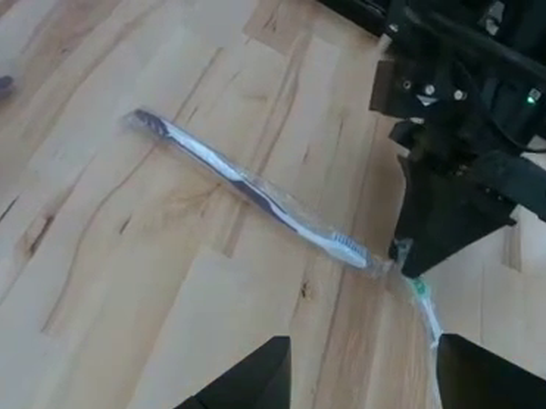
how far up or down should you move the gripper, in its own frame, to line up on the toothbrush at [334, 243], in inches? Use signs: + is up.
-1.7
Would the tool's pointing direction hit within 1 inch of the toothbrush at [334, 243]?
no
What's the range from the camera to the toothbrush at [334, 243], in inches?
13.4
